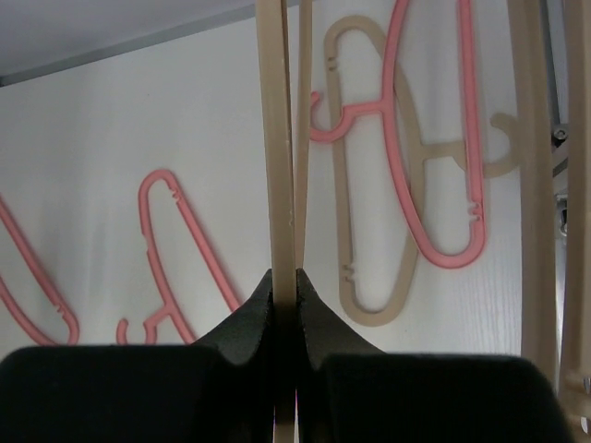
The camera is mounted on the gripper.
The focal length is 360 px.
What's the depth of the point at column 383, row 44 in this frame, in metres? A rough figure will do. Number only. 0.49
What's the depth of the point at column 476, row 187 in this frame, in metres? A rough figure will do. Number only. 0.42
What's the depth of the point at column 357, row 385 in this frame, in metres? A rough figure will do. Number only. 0.03
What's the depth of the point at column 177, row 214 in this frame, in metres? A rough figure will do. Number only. 0.57
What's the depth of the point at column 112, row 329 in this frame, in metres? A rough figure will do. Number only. 0.59
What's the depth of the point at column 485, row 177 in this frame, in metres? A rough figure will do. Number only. 0.42
